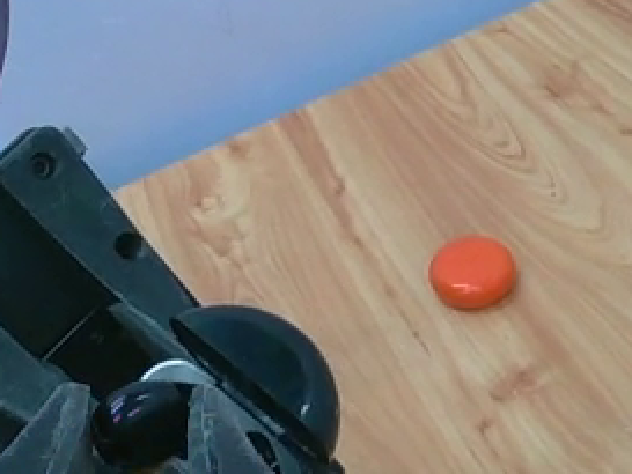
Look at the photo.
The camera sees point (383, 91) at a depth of 731 mm.
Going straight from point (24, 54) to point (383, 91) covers 280 mm.
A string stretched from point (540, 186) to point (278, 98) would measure 251 mm.
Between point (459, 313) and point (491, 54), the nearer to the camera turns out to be point (459, 313).
